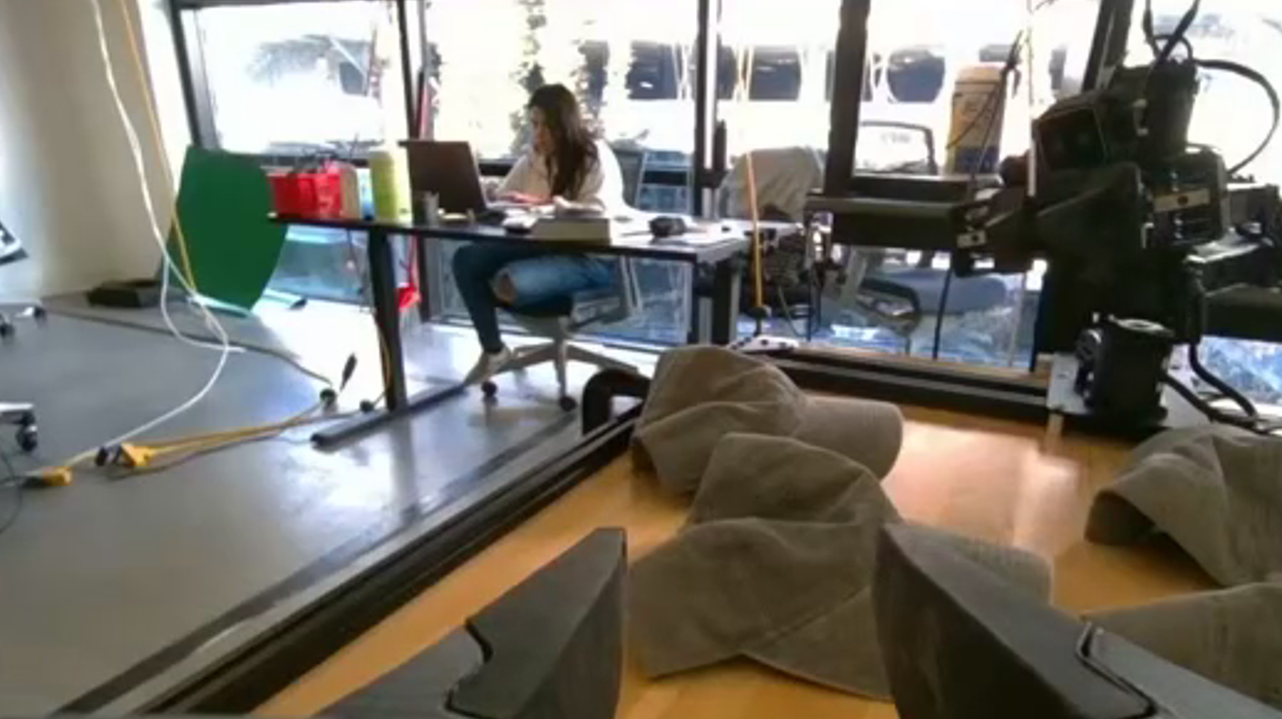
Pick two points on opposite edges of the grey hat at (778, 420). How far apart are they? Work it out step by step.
Real size ≈ 18.7 cm
Edge pixels: (641, 420), (901, 420)
Size in the image = 901 - 641 = 260 px
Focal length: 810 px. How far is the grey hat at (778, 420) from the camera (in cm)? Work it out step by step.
Depth = focal length · real size / size in the image = 810 · 18.7 / 260 = 58.3 cm
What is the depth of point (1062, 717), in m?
0.06
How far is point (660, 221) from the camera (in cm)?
256.4
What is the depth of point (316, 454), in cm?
298.9
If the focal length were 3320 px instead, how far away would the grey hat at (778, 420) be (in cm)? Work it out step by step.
Depth = focal length · real size / size in the image = 3320 · 18.7 / 260 = 238.8 cm
